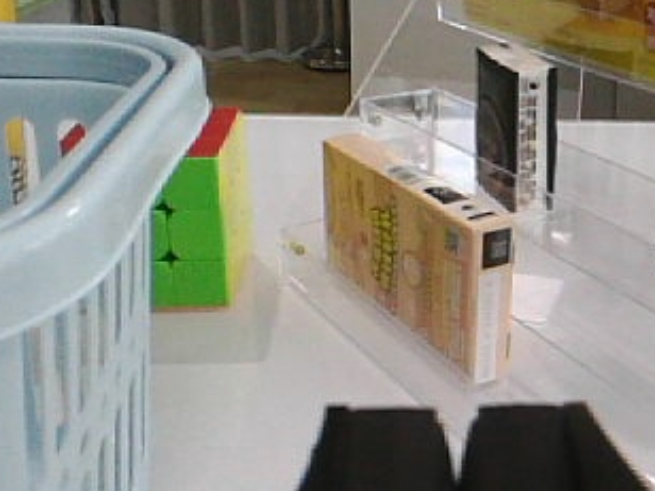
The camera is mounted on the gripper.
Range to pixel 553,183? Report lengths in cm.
Somewhere near 51.4 cm.

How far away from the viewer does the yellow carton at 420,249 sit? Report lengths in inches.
Around 20.3 in.

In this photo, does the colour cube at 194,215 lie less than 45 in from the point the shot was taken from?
yes

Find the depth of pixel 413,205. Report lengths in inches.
I'd say 20.2 in.

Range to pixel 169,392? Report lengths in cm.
About 52.5 cm.

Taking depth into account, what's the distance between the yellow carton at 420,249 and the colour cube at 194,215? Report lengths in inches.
The distance is about 5.2 in.

